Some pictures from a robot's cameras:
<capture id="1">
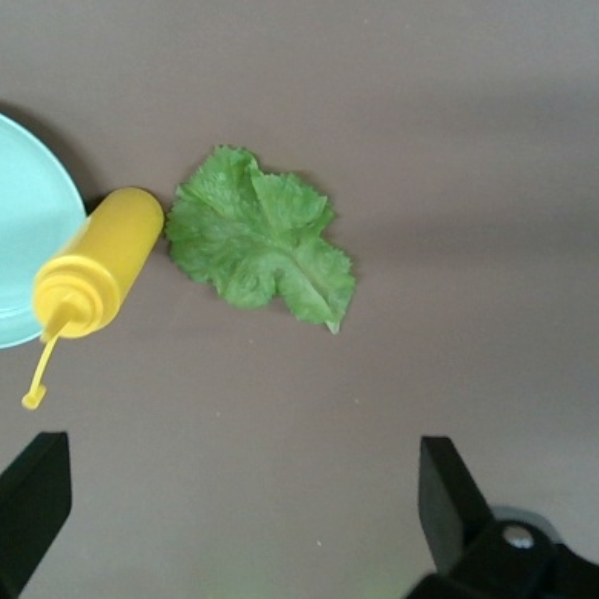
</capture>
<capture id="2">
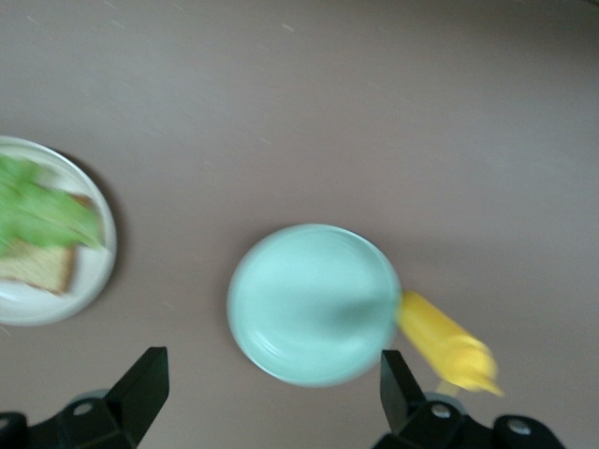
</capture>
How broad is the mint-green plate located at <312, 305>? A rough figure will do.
About 0.20 m.

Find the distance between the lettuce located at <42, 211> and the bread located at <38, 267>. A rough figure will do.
I'd say 0.07 m.

